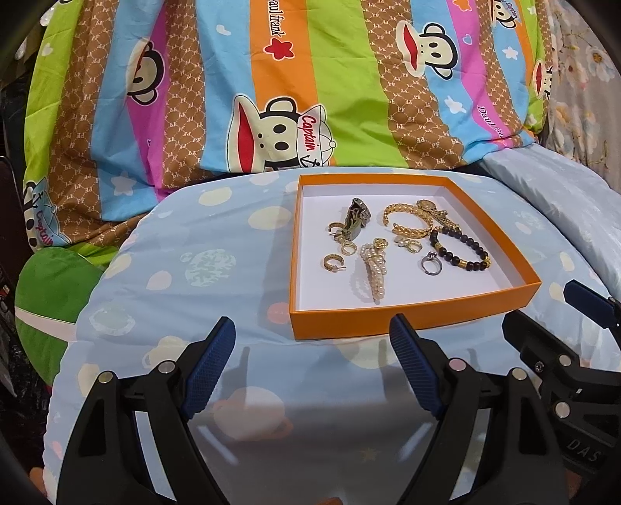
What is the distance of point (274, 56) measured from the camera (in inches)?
14.59

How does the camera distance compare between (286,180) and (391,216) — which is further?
(286,180)

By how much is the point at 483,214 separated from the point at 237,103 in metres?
0.45

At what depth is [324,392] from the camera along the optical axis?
12.3cm

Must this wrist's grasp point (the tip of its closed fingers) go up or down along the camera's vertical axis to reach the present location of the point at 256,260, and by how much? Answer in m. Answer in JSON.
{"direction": "up", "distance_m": 0.028}

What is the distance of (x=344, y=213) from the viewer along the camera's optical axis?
26.6cm

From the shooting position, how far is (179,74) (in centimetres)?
38.5

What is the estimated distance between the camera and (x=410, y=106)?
1.368 feet

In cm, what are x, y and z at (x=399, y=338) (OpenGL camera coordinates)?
(3.9, -3.8, -9.7)

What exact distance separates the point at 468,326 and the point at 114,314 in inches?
11.94

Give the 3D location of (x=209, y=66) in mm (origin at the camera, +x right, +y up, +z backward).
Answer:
(-210, 387, -354)

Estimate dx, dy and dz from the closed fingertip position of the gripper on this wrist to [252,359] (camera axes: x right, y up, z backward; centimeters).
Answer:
(-3.8, -3.5, -1.2)

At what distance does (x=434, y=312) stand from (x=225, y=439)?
149 mm

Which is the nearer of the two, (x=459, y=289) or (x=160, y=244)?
(x=459, y=289)

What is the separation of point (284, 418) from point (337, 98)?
509 mm

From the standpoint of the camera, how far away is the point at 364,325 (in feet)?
0.46

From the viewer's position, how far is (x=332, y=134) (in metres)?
0.44

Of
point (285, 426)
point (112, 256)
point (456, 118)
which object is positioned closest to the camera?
point (285, 426)

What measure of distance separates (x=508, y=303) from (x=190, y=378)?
209mm

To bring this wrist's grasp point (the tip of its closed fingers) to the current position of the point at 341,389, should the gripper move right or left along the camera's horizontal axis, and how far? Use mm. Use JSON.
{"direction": "right", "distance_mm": 19}

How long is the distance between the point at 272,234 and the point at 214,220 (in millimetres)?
83

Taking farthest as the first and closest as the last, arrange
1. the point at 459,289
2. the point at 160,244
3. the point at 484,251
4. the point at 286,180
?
the point at 286,180 > the point at 160,244 > the point at 484,251 > the point at 459,289

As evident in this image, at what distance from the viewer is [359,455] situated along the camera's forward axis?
0.09 m

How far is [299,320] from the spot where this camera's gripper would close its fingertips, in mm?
9

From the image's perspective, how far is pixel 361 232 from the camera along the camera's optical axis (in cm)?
24.0

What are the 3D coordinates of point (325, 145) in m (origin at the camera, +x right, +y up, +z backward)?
(0.030, 0.212, -0.441)

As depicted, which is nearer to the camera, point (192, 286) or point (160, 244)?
point (192, 286)
